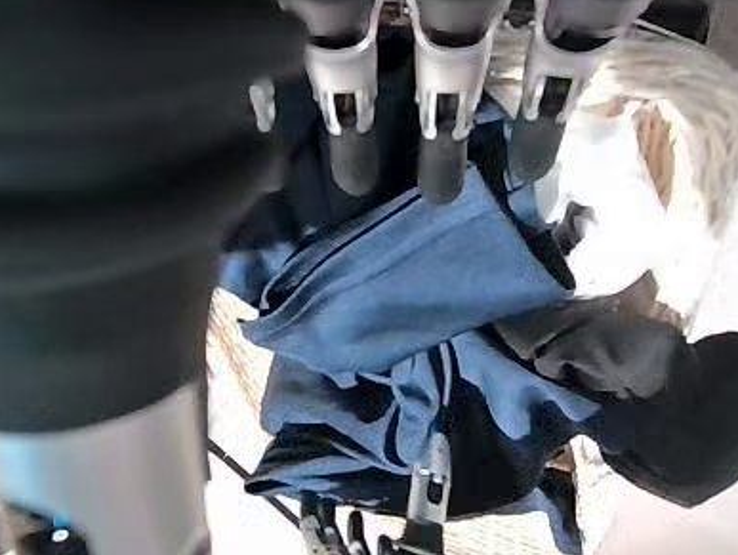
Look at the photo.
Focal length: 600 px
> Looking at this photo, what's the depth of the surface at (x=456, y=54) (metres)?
0.139 m.
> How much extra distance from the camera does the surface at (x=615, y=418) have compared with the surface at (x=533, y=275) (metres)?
0.058 m.
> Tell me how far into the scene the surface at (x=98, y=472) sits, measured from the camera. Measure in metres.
0.073 m.
